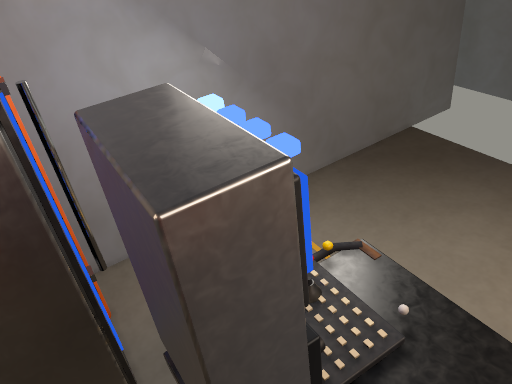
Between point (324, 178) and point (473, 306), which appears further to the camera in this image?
point (324, 178)

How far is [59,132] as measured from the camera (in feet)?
9.667

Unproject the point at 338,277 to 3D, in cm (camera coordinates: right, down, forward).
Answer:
(40.3, 41.8, 207.3)

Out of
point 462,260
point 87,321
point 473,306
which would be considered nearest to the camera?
point 87,321

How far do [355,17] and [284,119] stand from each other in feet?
3.734

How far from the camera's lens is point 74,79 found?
285.4 cm

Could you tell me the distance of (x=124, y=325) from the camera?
10.099ft

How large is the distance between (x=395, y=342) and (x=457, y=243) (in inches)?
77.78

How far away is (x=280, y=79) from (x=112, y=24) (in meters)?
1.500

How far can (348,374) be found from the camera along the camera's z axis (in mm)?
1602

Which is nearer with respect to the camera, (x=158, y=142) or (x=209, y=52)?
(x=158, y=142)

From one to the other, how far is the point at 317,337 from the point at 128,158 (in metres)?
0.785

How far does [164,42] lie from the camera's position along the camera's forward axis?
10.080 feet

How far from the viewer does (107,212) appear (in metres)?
3.402

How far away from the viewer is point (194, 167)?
0.905 m

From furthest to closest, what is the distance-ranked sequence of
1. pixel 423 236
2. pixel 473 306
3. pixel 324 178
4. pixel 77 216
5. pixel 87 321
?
pixel 324 178 > pixel 423 236 > pixel 473 306 > pixel 77 216 > pixel 87 321

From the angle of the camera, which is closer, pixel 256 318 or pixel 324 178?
pixel 256 318

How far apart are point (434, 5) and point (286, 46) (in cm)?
189.4

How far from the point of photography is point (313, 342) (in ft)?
4.257

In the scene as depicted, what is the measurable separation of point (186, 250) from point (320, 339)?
802 millimetres

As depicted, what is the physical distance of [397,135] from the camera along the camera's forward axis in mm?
4922

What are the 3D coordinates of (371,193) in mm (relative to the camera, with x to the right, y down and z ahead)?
(1102, 14, 4047)

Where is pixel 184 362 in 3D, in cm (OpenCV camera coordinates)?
(-22.8, 54.3, 135.1)
